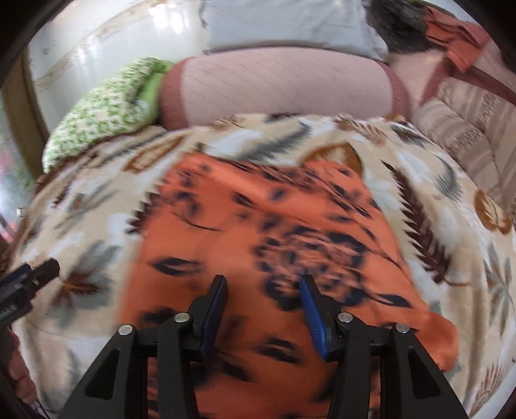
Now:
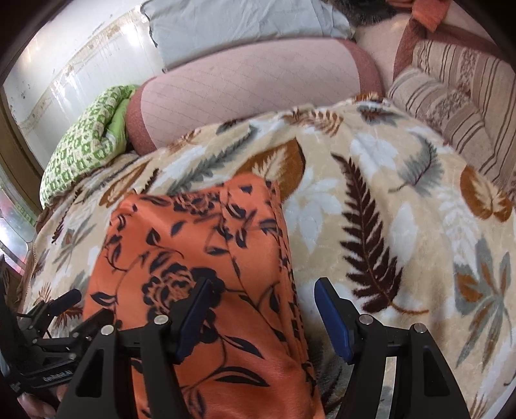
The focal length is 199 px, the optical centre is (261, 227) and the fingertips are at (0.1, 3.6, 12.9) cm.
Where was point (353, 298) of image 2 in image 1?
[424, 272]
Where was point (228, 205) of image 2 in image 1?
[328, 182]
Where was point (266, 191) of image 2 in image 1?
[359, 178]
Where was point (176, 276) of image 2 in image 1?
[302, 238]
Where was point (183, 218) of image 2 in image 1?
[282, 186]
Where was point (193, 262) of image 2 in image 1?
[319, 226]
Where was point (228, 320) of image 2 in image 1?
[378, 278]
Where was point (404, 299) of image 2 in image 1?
[454, 275]
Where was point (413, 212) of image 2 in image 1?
[453, 215]
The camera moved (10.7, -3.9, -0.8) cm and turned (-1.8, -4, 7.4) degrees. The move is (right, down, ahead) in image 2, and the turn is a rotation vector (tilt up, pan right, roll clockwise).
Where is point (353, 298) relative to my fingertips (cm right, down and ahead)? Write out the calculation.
Match in image 1: (424, 272)
Lens distortion: too large to triangulate
Estimated depth ≈ 14.7 cm
Right of the camera ≈ 7.8 cm
Down from the camera ≈ 6.1 cm
From the fingertips = (right, down, depth) - fingertips = (7.8, 6.1, 14.7) - (0.1, 3.6, 12.9) = (7.7, 2.5, 1.8) cm
Between the fingers? no
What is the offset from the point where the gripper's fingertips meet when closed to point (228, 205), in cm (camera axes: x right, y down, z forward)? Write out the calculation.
Match in image 1: (328, 182)
Lens distortion: small
With the camera's turn undone = (328, 182) rotated by (1.8, 4, -7.4) degrees = (337, 165)
Parallax in x = 337 - 228 = 109 px
Pixels from centre = 337 - 261 = 76 px
Depth = (focal length · move right - pixels from centre · move ahead) / parallax = (199 · 10.7 - 76 · (-0.8)) / 109 = (2129.3 - (-60.8)) / 109 = 2190.1 / 109 = 20.1 cm
Right of the camera = (x - centre x) · depth / focal length = (228 - 261) · 20.1 / 199 = -3.3 cm
Down from the camera = (y - centre y) · depth / focal length = (205 - 227) · 20.1 / 199 = -2.2 cm
From the fingertips = (right, down, depth) - fingertips = (-3.3, -2.2, 20.1) - (0.1, 3.6, 12.9) = (-3.4, -5.8, 7.2) cm
Between the fingers? no
